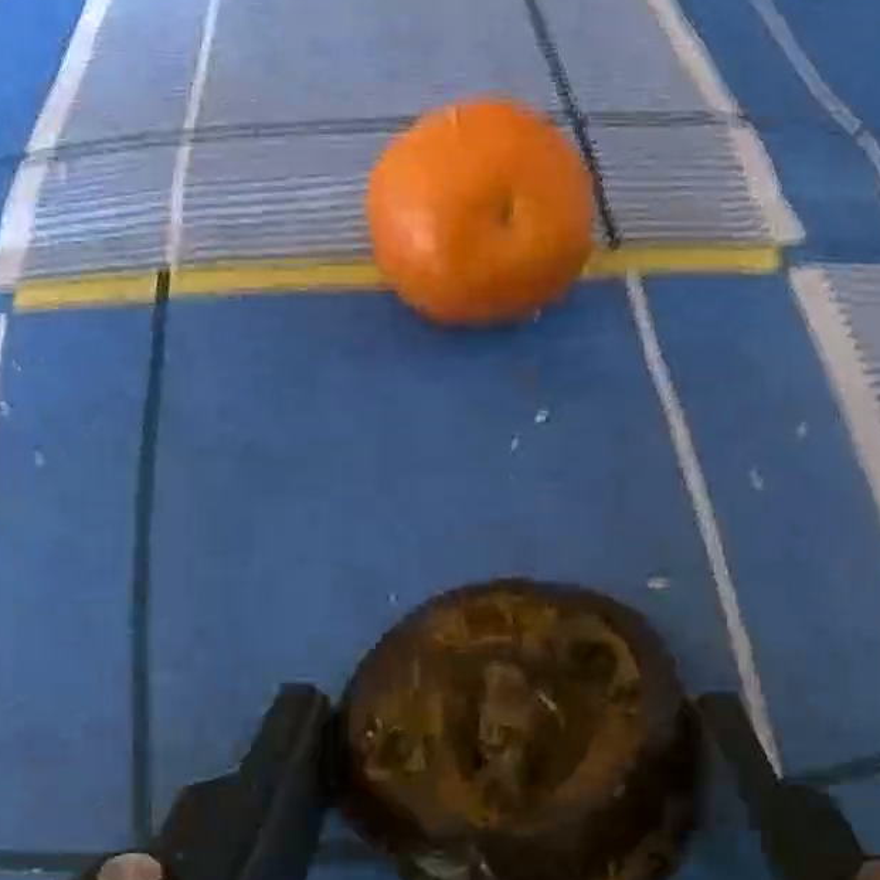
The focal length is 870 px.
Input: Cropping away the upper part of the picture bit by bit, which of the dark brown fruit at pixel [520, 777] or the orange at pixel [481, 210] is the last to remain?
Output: the dark brown fruit
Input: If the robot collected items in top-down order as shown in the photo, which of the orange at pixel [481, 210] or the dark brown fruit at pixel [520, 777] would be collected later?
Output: the dark brown fruit
